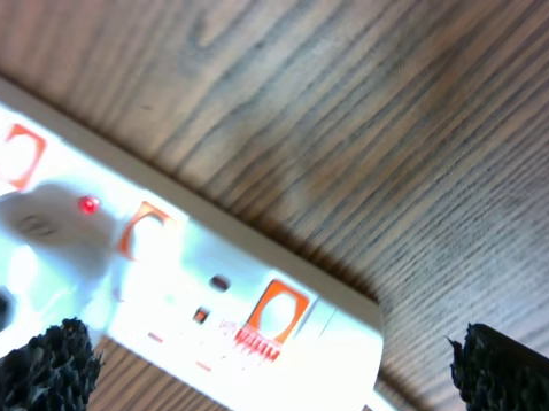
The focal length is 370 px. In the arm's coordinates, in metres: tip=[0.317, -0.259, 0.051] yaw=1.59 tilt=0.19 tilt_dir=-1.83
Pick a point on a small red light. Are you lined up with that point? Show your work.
Small red light: at (89, 202)
Going straight down, the gripper lands at: (310, 241)
Error right in the image ≈ -0.077 m
Error up in the image ≈ 0.020 m
Image right, in the arm's axes = (cos(yaw), sin(yaw)) = (cos(1.59), sin(1.59)) = (-0.019, 1.000)
Image up, in the arm's axes = (-sin(yaw), cos(yaw)) = (-1.000, -0.019)
Move = error right × image right + error up × image up = -0.077 × (-0.019, 1.000) + 0.020 × (-1.000, -0.019) = (-0.019, -0.077) m
Target = tip + move = (0.317, -0.259) + (-0.019, -0.077) = (0.298, -0.336) m
Length of the move = √((-0.019)² + (-0.077)²) = 0.079 m
Lined up (within 0.02 m)? 0.079 ≥ 0.02, so no
